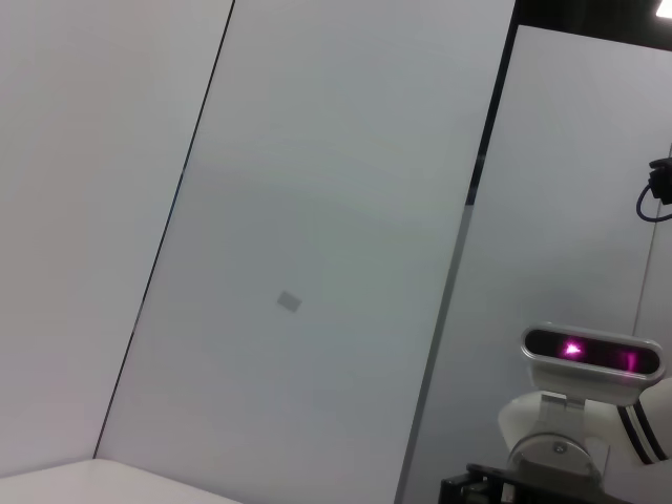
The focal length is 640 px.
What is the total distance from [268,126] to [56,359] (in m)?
0.418

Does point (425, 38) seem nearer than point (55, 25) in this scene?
No

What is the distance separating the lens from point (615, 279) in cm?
108.8

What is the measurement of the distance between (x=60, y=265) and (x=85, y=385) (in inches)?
7.38

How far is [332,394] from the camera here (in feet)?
2.818

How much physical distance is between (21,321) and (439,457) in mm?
688

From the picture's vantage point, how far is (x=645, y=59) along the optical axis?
1.153m

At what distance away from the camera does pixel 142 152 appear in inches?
31.65

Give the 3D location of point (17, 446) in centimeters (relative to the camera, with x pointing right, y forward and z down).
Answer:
(-34.7, 71.9, 21.4)

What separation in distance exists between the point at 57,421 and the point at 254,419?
0.242m

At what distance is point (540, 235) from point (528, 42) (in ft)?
1.171

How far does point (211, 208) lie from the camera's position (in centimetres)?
90.2

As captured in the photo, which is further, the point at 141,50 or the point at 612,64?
the point at 612,64

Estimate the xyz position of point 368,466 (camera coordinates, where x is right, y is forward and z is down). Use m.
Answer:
(0.051, 0.842, 0.278)

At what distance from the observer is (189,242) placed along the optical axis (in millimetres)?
897

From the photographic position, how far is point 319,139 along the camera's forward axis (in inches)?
35.89

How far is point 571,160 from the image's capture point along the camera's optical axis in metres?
1.125

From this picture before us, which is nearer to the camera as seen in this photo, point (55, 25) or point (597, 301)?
point (55, 25)

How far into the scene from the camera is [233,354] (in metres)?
0.872

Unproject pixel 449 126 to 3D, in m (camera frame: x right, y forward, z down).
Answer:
(0.171, 0.907, -0.182)

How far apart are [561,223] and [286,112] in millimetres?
521
